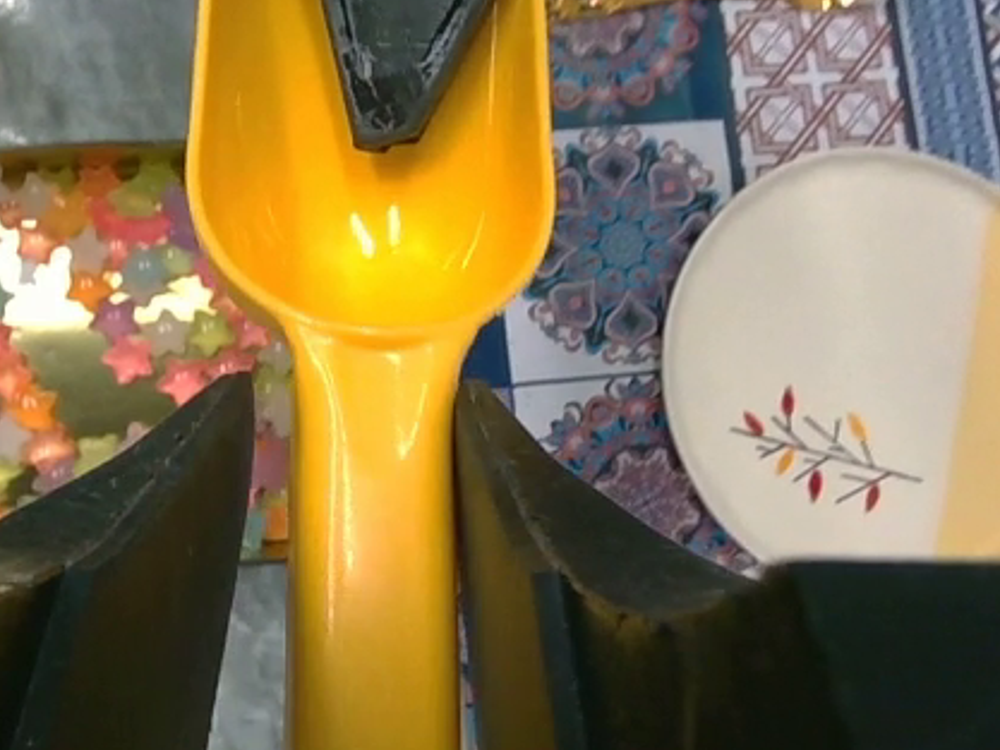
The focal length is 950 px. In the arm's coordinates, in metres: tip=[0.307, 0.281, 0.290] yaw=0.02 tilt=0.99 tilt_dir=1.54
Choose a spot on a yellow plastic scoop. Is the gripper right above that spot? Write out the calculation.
Yellow plastic scoop: pixel (380, 257)
Where the gripper would land: (346, 400)
Error right in the picture: about 0.008 m
Error up in the picture: about 0.028 m
Picture right, in the arm's axes = (cos(yaw), sin(yaw)) = (cos(0.02), sin(0.02)) = (1.000, 0.020)
Picture up, in the arm's axes = (-sin(yaw), cos(yaw)) = (-0.020, 1.000)
Move = error right * picture right + error up * picture up = 0.008 * (1.000, 0.020) + 0.028 * (-0.020, 1.000) = (0.007, 0.028) m
Goal = tip + move = (0.307, 0.281) + (0.007, 0.028) = (0.314, 0.309) m
Distance to move = sqrt(0.007^2 + 0.028^2) = 0.029 m
Lined up (within 0.02 m)? 0.029 >= 0.02, so no
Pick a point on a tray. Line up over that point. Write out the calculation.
Tray: pixel (22, 360)
Where the gripper would land: (346, 400)
Error right in the picture: about -0.131 m
Error up in the picture: about 0.016 m
Picture right, in the arm's axes = (cos(yaw), sin(yaw)) = (cos(0.02), sin(0.02)) = (1.000, 0.020)
Picture up, in the arm's axes = (-sin(yaw), cos(yaw)) = (-0.020, 1.000)
Move = error right * picture right + error up * picture up = -0.131 * (1.000, 0.020) + 0.016 * (-0.020, 1.000) = (-0.131, 0.013) m
Goal = tip + move = (0.307, 0.281) + (-0.131, 0.013) = (0.176, 0.294) m
Distance to move = sqrt((-0.131)^2 + 0.013^2) = 0.132 m
Already lined up (within 0.02 m)? 0.132 >= 0.02, so no
